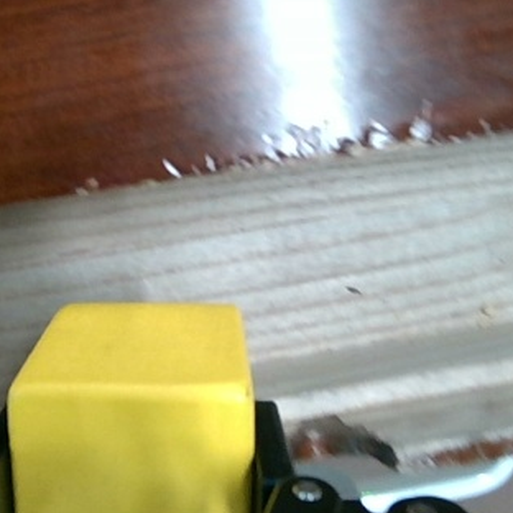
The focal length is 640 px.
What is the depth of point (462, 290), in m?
0.262
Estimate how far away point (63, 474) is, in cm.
12.8
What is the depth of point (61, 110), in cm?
16.1
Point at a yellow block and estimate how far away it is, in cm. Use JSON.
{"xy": [129, 403], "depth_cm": 12.6}
